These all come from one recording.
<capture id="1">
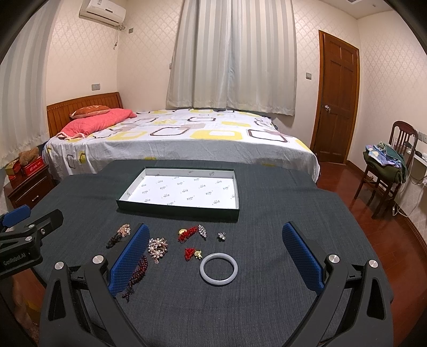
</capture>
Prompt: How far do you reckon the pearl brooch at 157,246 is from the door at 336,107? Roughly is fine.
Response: 256 cm or so.

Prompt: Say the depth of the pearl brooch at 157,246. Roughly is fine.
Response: Close to 30 cm.

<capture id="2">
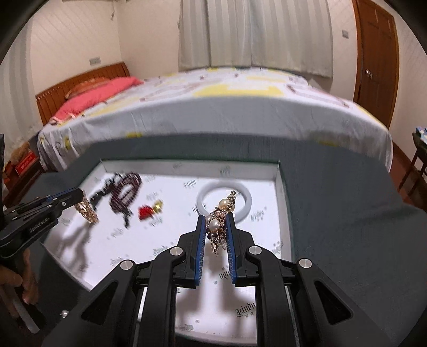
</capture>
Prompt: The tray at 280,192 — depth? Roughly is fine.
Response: Depth: 19 cm.

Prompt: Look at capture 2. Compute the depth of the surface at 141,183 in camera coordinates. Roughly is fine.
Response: Roughly 25 cm from the viewpoint.

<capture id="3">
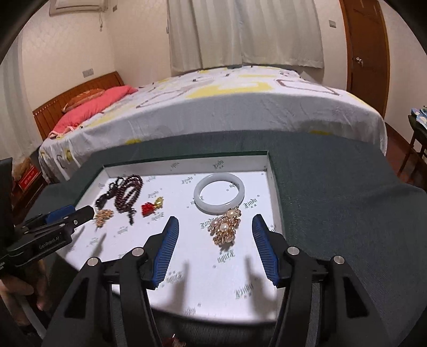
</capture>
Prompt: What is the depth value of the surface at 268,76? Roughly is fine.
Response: 67 cm.

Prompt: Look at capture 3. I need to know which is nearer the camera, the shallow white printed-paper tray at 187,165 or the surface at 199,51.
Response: I'd say the shallow white printed-paper tray at 187,165.

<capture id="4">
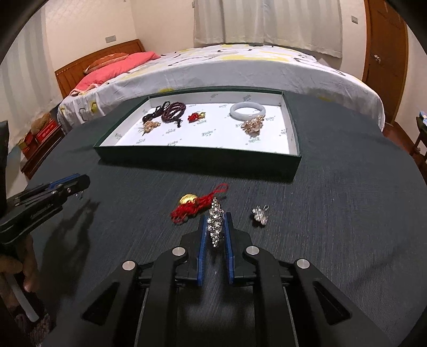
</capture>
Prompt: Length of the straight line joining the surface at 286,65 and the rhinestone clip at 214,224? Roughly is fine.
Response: It's about 51 cm.

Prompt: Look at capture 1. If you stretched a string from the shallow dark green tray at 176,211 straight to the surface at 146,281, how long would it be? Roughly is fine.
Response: I'd say 18 cm.

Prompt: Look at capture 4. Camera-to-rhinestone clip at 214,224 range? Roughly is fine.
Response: I'd estimate 12 cm.

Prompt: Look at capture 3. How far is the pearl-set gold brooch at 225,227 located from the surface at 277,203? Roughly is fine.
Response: roughly 6 cm

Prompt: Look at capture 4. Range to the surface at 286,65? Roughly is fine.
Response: I'd say 38 cm.

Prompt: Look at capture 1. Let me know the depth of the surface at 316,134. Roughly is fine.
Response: 195 cm from the camera.

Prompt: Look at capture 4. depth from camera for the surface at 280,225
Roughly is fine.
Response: I'd estimate 15 cm.

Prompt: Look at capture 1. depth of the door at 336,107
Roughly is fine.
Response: That's 168 cm.

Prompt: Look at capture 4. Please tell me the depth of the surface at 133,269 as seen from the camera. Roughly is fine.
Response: Around 6 cm.

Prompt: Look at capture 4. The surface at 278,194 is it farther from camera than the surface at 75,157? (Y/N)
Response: N

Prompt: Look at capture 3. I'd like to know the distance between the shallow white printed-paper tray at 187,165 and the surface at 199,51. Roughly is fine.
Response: Around 171 cm.

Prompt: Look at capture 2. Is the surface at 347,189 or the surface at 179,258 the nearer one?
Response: The surface at 179,258 is nearer the lens.

